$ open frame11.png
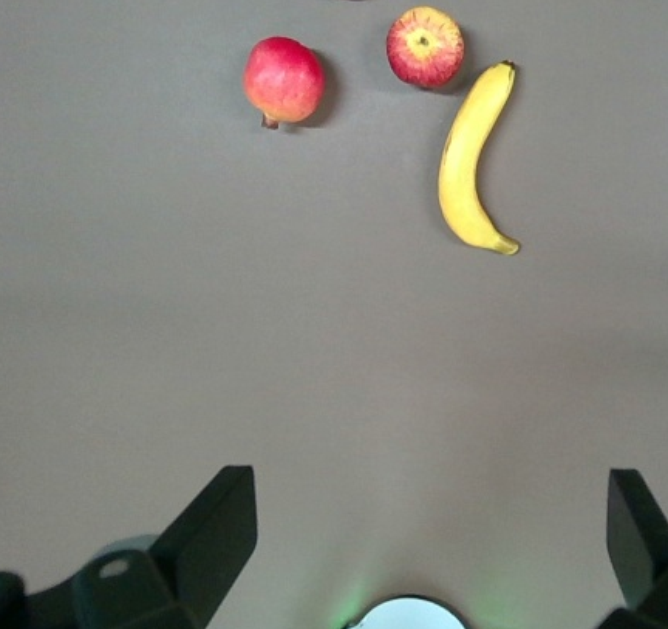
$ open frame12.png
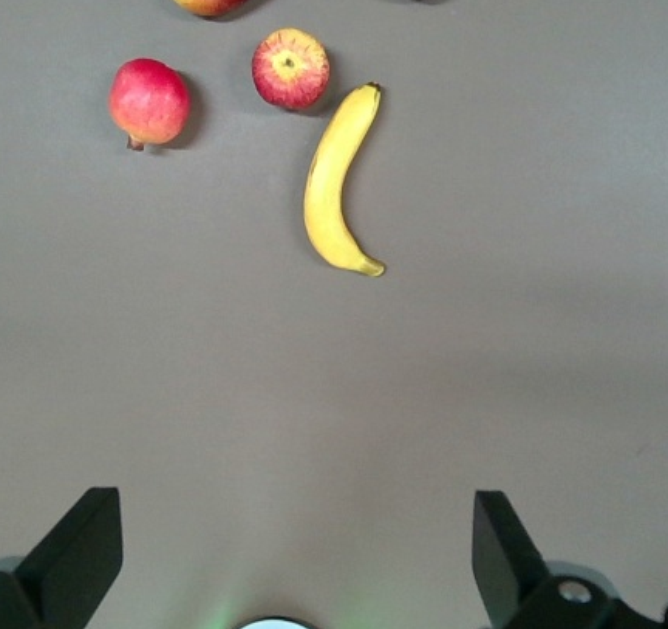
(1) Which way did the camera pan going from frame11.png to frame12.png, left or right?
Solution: right
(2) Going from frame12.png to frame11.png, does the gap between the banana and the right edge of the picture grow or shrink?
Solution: shrink
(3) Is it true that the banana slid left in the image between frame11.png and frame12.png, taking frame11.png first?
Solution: yes
